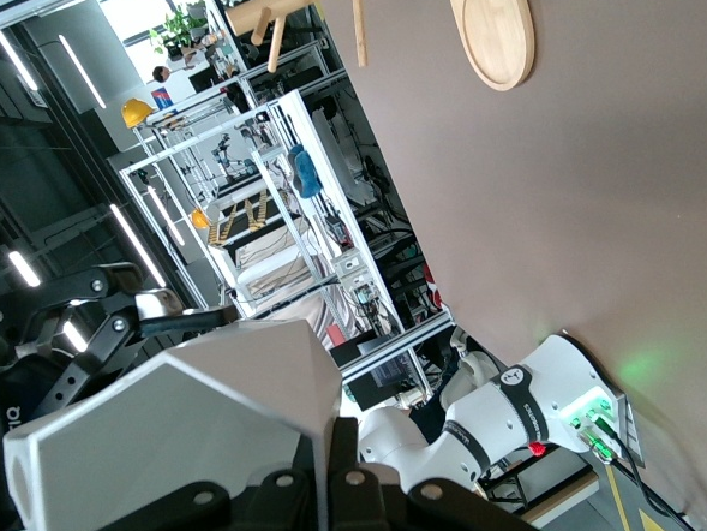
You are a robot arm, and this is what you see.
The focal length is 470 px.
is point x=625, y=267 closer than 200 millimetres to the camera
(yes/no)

No

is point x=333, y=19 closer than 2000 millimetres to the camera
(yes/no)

Yes

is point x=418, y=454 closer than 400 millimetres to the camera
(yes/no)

No

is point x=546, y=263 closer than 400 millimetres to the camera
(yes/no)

No

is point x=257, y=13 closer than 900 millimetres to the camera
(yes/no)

Yes

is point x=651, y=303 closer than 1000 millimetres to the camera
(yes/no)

Yes

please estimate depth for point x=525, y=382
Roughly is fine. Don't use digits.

Seven hundred eighty-one millimetres

